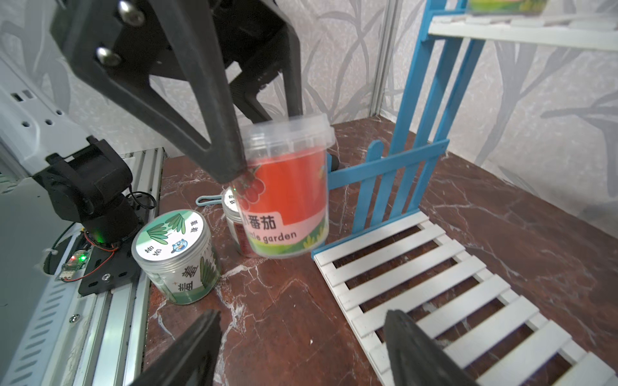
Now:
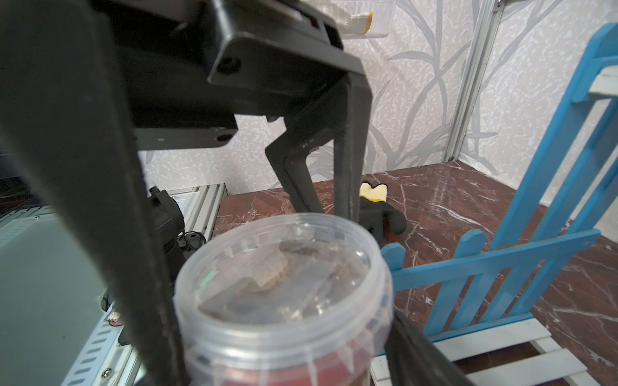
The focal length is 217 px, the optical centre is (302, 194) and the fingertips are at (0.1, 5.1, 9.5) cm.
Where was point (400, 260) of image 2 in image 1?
[331, 163]
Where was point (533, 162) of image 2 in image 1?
[406, 89]
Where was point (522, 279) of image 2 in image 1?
[410, 180]
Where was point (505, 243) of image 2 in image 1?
[396, 150]
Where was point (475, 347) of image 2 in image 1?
[384, 233]
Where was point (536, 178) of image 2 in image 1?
[406, 103]
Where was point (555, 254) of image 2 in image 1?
[427, 158]
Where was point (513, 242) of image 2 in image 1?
[401, 150]
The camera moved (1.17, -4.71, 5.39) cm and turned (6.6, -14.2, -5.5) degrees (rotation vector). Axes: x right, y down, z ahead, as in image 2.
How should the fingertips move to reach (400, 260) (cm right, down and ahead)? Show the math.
Same point in image 1: (331, 163)
Lens distortion: small, but non-square pixels can throw off triangulation
Depth by eye: about 17.6 cm
Right of the camera: about 8.0 cm
Down from the camera: about 5.0 cm
From the fingertips = (right, down, depth) - fingertips = (8.0, 5.0, 17.6) - (0.1, 5.1, 9.5) = (7.9, -0.1, 8.1) cm
Is that point where the fingertips would close? no
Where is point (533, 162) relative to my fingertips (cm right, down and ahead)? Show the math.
Same point in image 1: (406, 89)
Lens distortion: small
With the camera's turn undone = (406, 89) rotated by (-6.6, 14.2, 5.5) degrees = (485, 118)
Parallax in x = 485 - 533 = -48 px
Pixels from centre = 485 - 302 = 183 px
Depth = (focal length * move right - pixels from centre * move ahead) / parallax = (217 * 1.17 - 183 * 5.39) / (-48) = (253.89 - 986.37) / (-48) = -732.48 / (-48) = 15.3 cm
Right of the camera = (x - centre x) * depth / focal length = (533 - 302) * 15.3 / 217 = 16.3 cm
Down from the camera = (y - centre y) * depth / focal length = (162 - 194) * 15.3 / 217 = -2.3 cm
From the fingertips = (right, down, depth) - fingertips = (16.3, -2.3, 15.3) - (0.1, 5.1, 9.5) = (16.2, -7.4, 5.8) cm
Is that point where the fingertips would close? no
